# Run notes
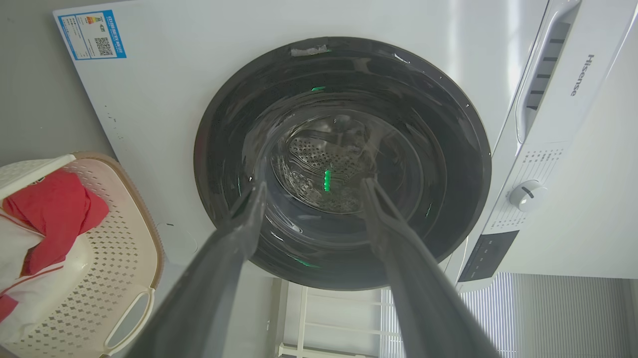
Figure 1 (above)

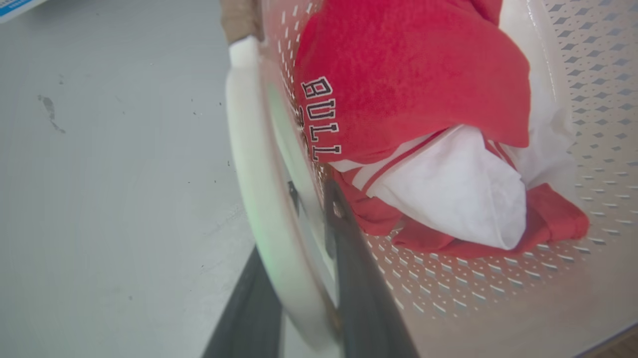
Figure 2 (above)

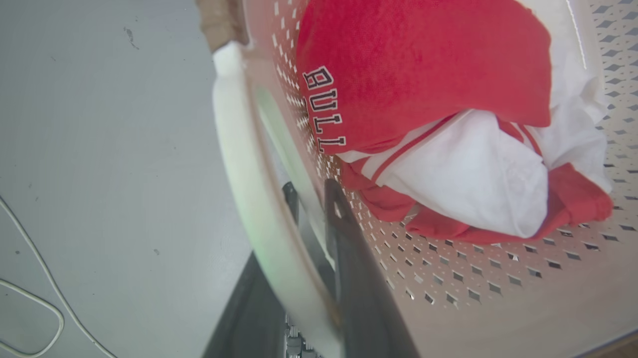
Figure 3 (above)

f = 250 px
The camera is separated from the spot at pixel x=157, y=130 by 41.9 centimetres.
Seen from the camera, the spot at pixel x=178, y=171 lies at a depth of 41.6 centimetres.
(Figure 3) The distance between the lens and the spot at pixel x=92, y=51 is 41.0 centimetres.
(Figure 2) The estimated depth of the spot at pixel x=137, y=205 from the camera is 24.8 centimetres.
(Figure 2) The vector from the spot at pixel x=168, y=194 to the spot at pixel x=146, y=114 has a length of 8.3 centimetres.
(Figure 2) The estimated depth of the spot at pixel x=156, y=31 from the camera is 22.6 centimetres.
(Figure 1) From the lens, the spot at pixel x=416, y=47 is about 32.4 centimetres away.
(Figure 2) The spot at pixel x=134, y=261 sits 25.4 centimetres from the camera.
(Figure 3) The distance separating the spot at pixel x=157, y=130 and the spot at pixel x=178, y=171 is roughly 8.3 centimetres.
